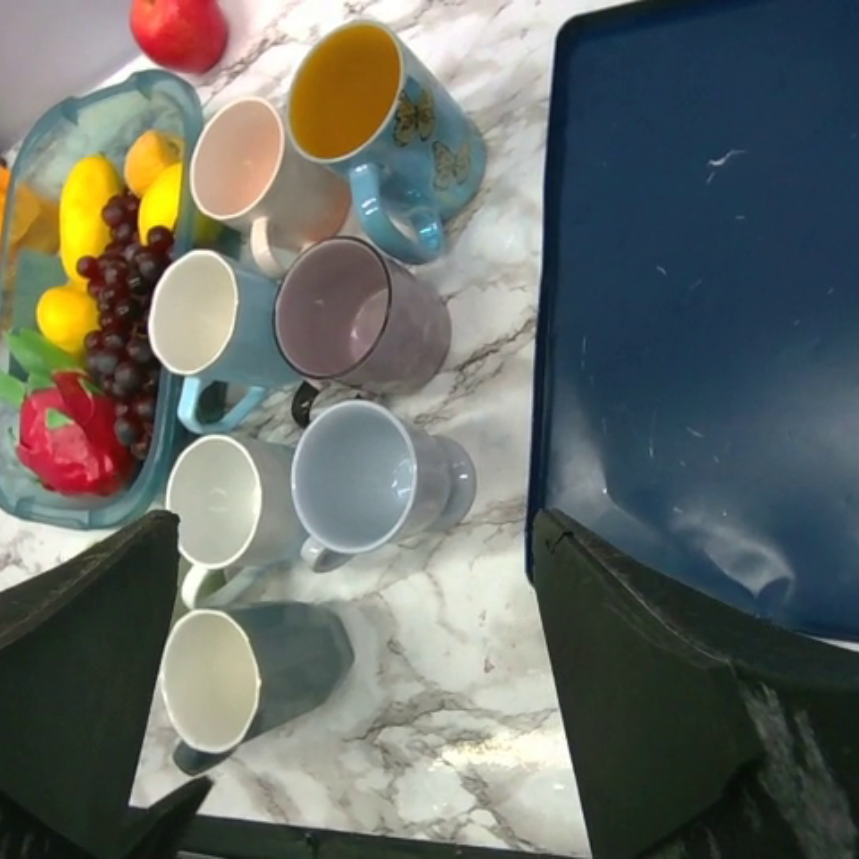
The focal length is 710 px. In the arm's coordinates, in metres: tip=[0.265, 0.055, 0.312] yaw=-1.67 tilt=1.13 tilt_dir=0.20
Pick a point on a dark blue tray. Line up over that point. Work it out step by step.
Dark blue tray: at (741, 419)
Where the gripper would land: (653, 540)
Offset right in the image ≈ 0.051 m
Offset up in the image ≈ 0.063 m
Image right, in the arm's axes = (cos(yaw), sin(yaw)) = (cos(-1.67), sin(-1.67)) = (-0.099, -0.995)
Image up, in the arm's axes = (-sin(yaw), cos(yaw)) = (0.995, -0.099)
Move = offset right · image right + offset up · image up = 0.051 · (-0.099, -0.995) + 0.063 · (0.995, -0.099) = (0.058, -0.057) m
New position = tip + move = (0.265, 0.055) + (0.058, -0.057) = (0.323, -0.002) m
Distance to move = √(0.058² + (-0.057)²) = 0.081 m
Lined up before the move (within 0.02 m)? 0.081 ≥ 0.02, so no
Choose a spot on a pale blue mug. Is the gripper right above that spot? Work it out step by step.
Pale blue mug: at (212, 305)
Where the gripper would land: (653, 540)
Offset right in the image ≈ -0.258 m
Offset up in the image ≈ 0.163 m
Image right, in the arm's axes = (cos(yaw), sin(yaw)) = (cos(-1.67), sin(-1.67)) = (-0.099, -0.995)
Image up, in the arm's axes = (-sin(yaw), cos(yaw)) = (0.995, -0.099)
Move = offset right · image right + offset up · image up = -0.258 · (-0.099, -0.995) + 0.163 · (0.995, -0.099) = (0.188, 0.241) m
New position = tip + move = (0.265, 0.055) + (0.188, 0.241) = (0.453, 0.296) m
Distance to move = √(0.188² + 0.241²) = 0.306 m
Lined up (within 0.02 m)? 0.306 ≥ 0.02, so no
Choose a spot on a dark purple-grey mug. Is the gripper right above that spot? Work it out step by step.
Dark purple-grey mug: at (360, 323)
Where the gripper would land: (653, 540)
Offset right in the image ≈ -0.191 m
Offset up in the image ≈ 0.160 m
Image right, in the arm's axes = (cos(yaw), sin(yaw)) = (cos(-1.67), sin(-1.67)) = (-0.099, -0.995)
Image up, in the arm's axes = (-sin(yaw), cos(yaw)) = (0.995, -0.099)
Move = offset right · image right + offset up · image up = -0.191 · (-0.099, -0.995) + 0.160 · (0.995, -0.099) = (0.178, 0.174) m
New position = tip + move = (0.265, 0.055) + (0.178, 0.174) = (0.443, 0.229) m
Distance to move = √(0.178² + 0.174²) = 0.249 m
Lined up (within 0.02 m)? 0.249 ≥ 0.02, so no
